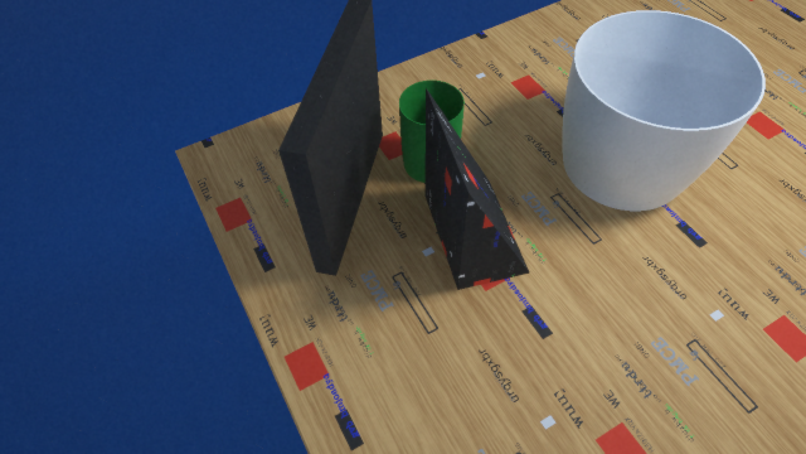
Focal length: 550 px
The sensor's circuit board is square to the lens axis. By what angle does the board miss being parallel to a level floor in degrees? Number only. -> 35
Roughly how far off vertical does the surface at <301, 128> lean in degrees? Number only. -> 90
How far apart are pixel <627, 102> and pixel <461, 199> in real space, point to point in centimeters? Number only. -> 34.7
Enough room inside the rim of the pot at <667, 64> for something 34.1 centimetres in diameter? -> No.
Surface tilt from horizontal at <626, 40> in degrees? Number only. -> 87
